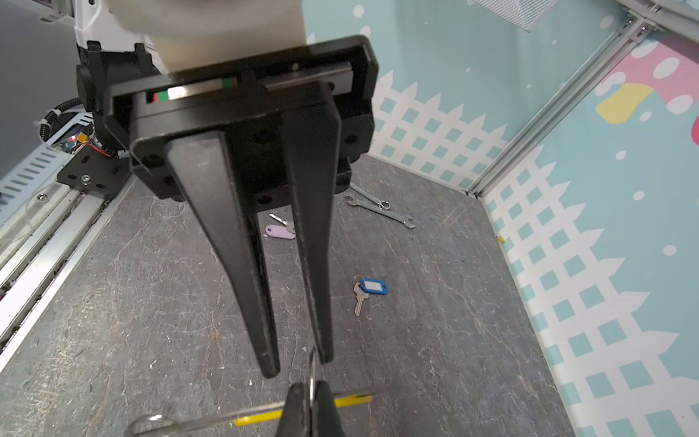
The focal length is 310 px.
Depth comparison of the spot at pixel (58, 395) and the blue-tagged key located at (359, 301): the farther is the blue-tagged key located at (359, 301).
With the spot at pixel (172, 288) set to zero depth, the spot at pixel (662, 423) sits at 11.0 cm.
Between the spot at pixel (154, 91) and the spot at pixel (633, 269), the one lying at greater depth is the spot at pixel (633, 269).
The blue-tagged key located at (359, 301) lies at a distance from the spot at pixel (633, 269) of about 43.3 cm.
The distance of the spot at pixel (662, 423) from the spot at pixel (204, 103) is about 64.6 cm.
